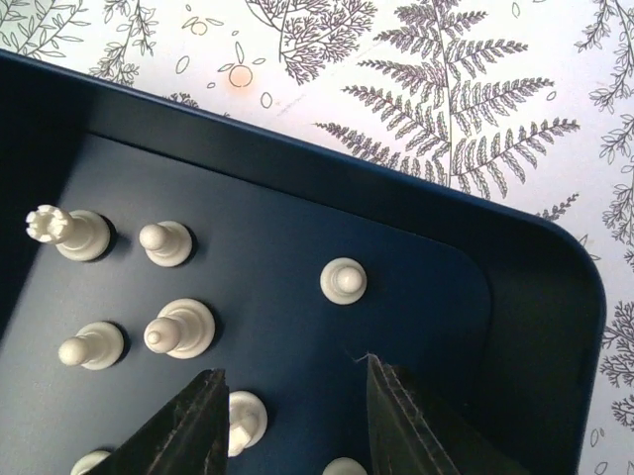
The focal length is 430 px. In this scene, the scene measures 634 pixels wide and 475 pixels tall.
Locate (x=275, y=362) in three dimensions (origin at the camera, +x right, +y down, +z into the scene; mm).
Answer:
(-14, 43, 145)

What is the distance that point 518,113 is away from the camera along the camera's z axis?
170mm

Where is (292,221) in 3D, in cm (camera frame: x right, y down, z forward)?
(-0.9, -0.6, 15.3)

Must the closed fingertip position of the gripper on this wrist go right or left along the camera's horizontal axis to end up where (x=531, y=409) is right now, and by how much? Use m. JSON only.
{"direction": "right", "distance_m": 0.059}

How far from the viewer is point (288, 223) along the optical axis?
153 millimetres

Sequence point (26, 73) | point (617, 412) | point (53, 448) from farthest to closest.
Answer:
point (617, 412) → point (53, 448) → point (26, 73)

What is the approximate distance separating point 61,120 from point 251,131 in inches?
3.16

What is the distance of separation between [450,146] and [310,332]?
88 millimetres

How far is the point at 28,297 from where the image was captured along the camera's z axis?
0.141 m

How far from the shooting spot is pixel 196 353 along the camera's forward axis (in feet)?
0.456

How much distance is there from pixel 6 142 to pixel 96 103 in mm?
53

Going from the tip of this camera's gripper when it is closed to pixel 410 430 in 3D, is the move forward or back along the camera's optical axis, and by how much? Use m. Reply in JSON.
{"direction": "back", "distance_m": 0.023}

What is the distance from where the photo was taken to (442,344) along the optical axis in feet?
0.496

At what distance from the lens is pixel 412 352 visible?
0.150m

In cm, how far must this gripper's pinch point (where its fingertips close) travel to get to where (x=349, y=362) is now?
5.5

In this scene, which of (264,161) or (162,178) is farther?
(162,178)

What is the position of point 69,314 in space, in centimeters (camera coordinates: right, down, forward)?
(-8.5, 2.6, 14.2)

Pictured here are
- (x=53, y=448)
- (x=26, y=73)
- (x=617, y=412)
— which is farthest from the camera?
(x=617, y=412)

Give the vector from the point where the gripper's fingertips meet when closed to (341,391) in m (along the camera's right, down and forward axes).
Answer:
(0.010, 0.018, 0.051)

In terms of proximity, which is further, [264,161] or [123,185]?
[123,185]

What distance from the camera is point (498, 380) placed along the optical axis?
136mm

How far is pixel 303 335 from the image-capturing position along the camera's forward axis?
0.148m

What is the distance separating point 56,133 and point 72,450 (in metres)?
0.110

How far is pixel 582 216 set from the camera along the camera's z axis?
0.544ft

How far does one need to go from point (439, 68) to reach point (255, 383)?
0.138 m

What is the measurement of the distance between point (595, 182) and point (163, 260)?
0.165m

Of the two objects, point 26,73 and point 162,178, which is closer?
point 26,73
